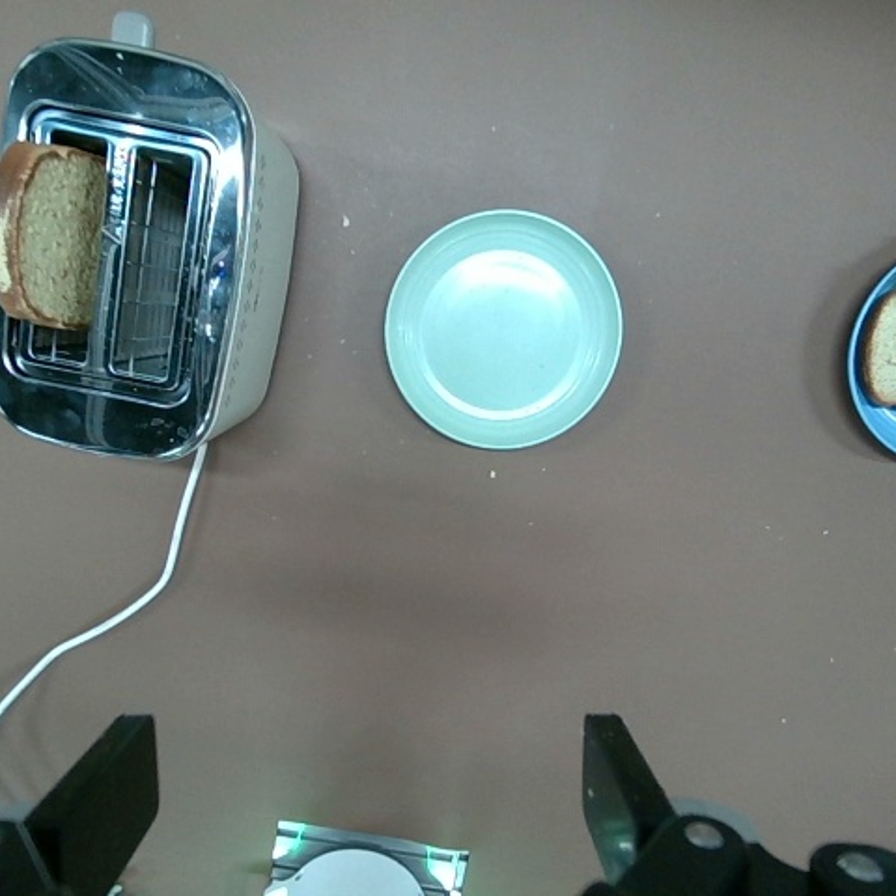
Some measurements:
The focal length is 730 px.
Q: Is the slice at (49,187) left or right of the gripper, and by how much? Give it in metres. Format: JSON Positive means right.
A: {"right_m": -0.200}
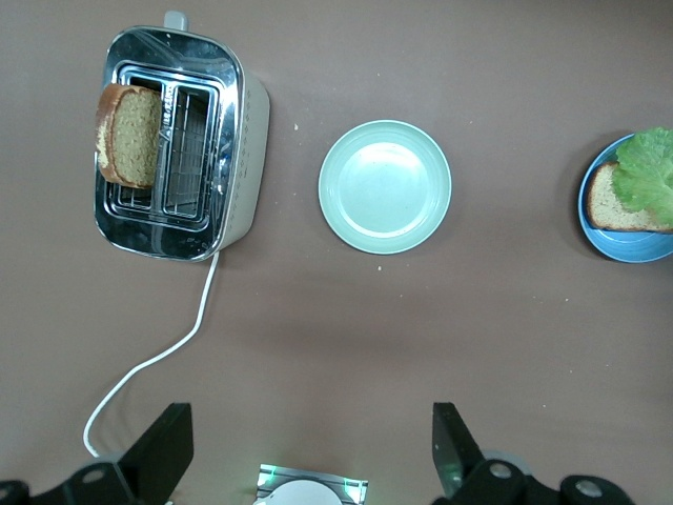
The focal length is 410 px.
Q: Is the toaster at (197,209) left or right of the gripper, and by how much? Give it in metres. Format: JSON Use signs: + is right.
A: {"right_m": -0.151}
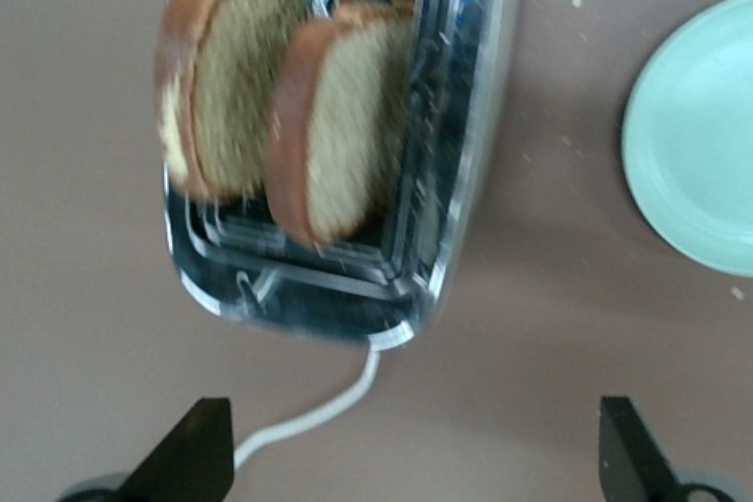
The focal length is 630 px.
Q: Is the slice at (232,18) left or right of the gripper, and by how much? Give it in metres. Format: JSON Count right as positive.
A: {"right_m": -0.083}
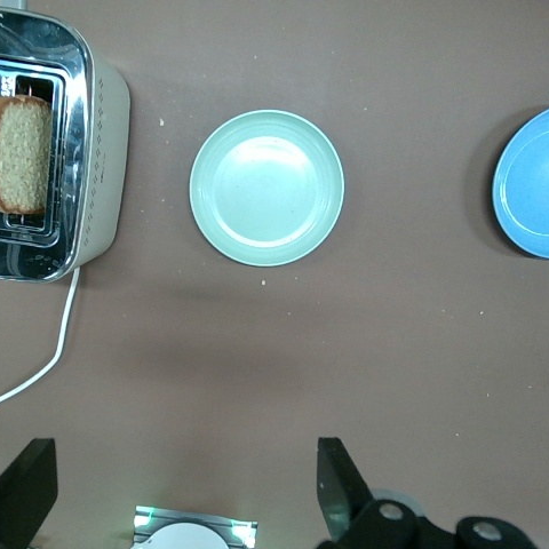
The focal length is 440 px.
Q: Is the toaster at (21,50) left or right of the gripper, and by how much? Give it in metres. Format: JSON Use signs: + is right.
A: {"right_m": -0.164}
